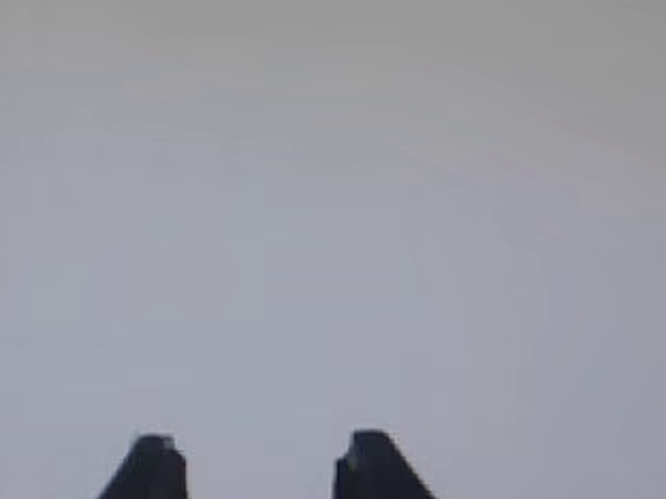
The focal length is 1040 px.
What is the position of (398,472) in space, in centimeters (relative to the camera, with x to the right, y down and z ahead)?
(0.7, 2.3, 10.7)

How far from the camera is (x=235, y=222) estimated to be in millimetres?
432

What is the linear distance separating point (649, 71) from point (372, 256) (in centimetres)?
19.1

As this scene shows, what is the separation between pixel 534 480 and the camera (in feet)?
1.23

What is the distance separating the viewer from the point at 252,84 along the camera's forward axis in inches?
19.19

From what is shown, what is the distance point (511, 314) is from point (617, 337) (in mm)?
41

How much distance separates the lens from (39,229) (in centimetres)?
41.8

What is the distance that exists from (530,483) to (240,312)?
12.3 cm

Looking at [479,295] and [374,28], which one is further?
[374,28]

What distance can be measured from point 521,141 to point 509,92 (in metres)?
0.03

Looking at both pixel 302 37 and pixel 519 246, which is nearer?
pixel 519 246

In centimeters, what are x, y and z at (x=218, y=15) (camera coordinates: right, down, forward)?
(-5.7, -11.6, 51.6)

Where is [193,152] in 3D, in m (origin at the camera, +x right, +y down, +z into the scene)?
(-0.061, -0.043, 0.455)

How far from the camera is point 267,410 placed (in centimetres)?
37.8

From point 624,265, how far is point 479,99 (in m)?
0.11

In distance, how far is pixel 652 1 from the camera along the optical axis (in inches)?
22.10

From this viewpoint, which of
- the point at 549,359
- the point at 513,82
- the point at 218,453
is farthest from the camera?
the point at 513,82

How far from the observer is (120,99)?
0.47 metres

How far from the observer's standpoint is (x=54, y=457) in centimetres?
35.6

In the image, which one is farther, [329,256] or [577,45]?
[577,45]

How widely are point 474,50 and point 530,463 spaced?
0.23 meters

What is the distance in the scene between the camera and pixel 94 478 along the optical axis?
1.160ft

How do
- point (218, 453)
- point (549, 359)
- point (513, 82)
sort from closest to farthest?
1. point (218, 453)
2. point (549, 359)
3. point (513, 82)
